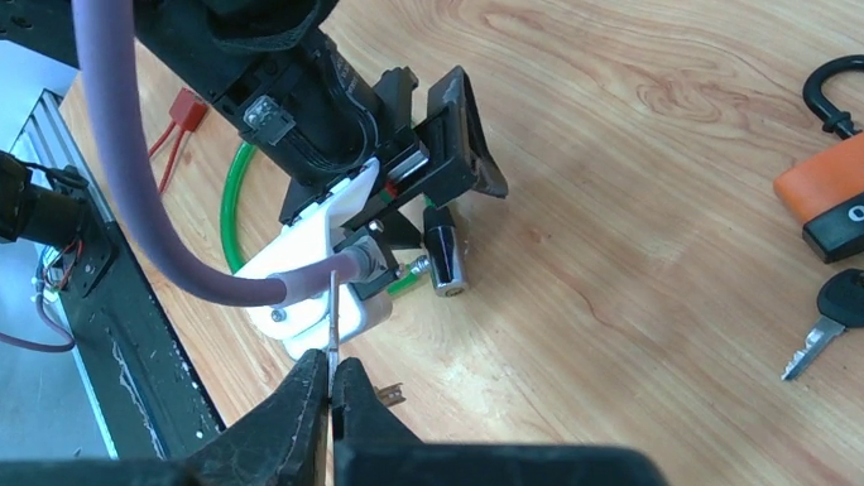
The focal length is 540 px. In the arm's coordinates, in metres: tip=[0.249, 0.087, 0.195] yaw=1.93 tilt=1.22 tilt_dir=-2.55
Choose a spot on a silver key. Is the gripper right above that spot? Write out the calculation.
Silver key: at (826, 328)
Where the gripper would land: (528, 408)
Offset right in the image ≈ 0.132 m
Offset up in the image ≈ 0.026 m
Image right, in the arm's axes = (cos(yaw), sin(yaw)) = (cos(1.93), sin(1.93)) = (-0.352, 0.936)
Image up, in the arm's axes = (-sin(yaw), cos(yaw)) = (-0.936, -0.352)
Move = offset right × image right + offset up × image up = 0.132 × (-0.352, 0.936) + 0.026 × (-0.936, -0.352) = (-0.071, 0.114) m
Goal = tip + move = (0.249, 0.087) + (-0.071, 0.114) = (0.178, 0.201) m
Distance to move = √((-0.071)² + 0.114²) = 0.134 m
Lined up (within 0.02 m)? 0.134 ≥ 0.02, so no
